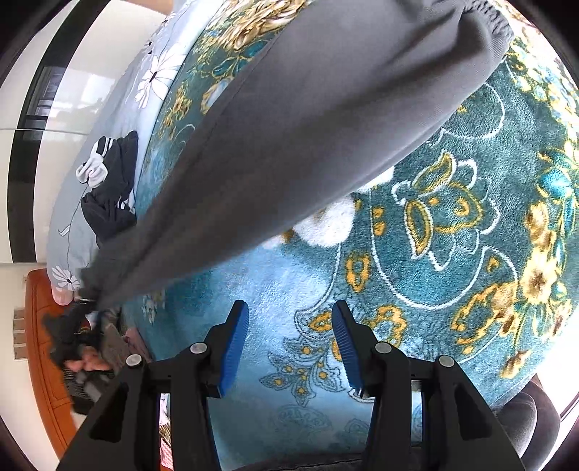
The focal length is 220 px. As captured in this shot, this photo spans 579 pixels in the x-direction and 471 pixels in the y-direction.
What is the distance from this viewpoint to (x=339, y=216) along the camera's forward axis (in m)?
0.162

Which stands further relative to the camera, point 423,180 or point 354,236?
point 354,236

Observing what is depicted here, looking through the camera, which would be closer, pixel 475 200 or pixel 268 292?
pixel 475 200

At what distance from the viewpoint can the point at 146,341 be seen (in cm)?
46.1

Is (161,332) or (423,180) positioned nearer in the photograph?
(423,180)

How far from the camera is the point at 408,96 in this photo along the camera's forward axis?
0.109 m

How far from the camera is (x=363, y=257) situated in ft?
0.506

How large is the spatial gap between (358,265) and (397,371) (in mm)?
100

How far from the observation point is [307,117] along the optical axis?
16.2 centimetres

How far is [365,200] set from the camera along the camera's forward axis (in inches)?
5.90

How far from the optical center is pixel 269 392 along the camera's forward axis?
210mm

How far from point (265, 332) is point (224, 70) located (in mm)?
361

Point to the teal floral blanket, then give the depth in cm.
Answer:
(452, 236), 11.7 cm

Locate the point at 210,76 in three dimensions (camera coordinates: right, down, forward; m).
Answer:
(-0.128, -0.283, 0.264)

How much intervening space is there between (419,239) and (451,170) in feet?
0.177

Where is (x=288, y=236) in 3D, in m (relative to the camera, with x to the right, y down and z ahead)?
(0.000, -0.012, 0.189)

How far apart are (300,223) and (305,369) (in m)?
0.132

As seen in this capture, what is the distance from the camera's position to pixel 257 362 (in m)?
0.217
